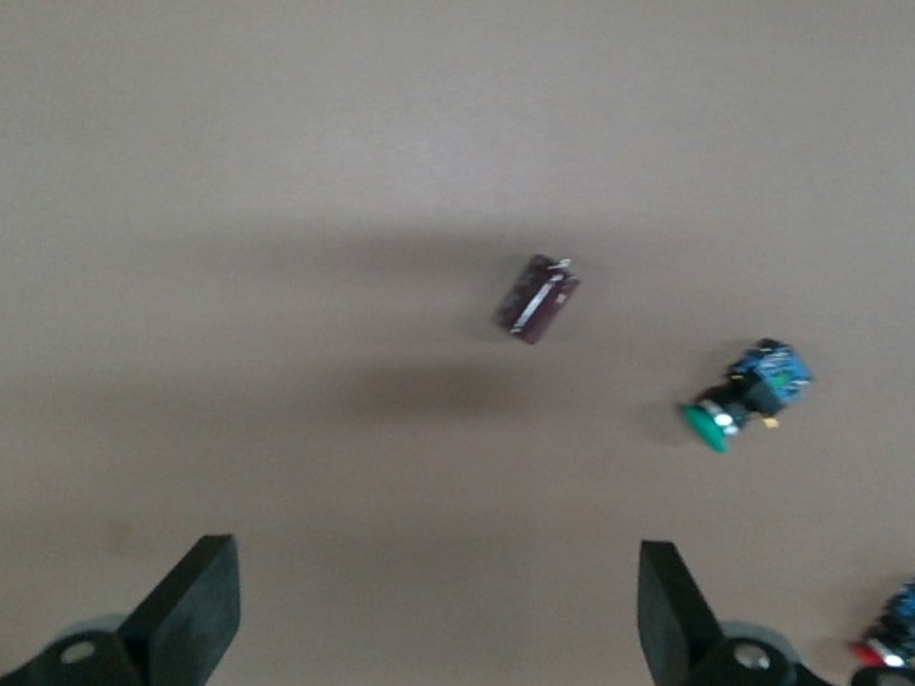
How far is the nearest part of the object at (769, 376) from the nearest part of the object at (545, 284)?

11 centimeters

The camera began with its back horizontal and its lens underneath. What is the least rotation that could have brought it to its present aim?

13°

